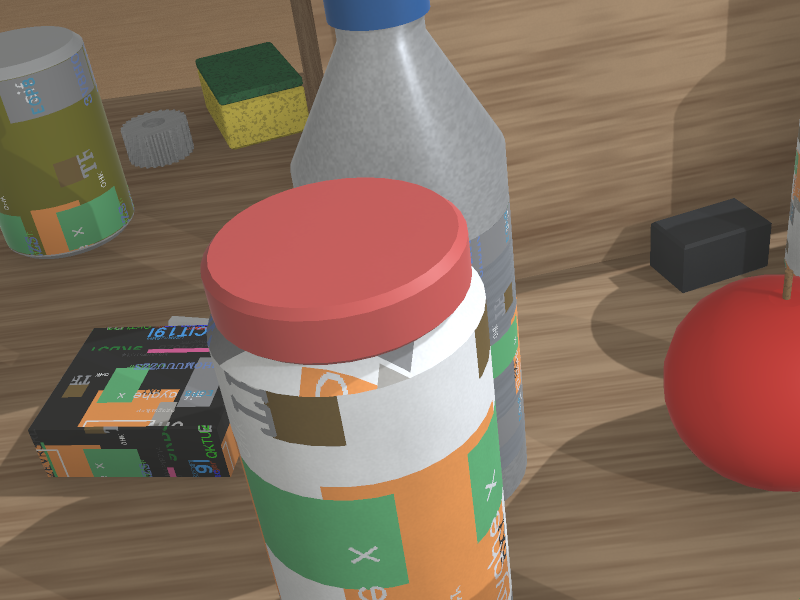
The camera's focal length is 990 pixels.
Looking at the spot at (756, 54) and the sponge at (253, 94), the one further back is the sponge at (253, 94).
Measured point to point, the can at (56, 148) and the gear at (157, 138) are 117 mm apart.
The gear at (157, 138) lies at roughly 628 mm from the camera.
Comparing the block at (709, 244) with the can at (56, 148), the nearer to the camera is the block.
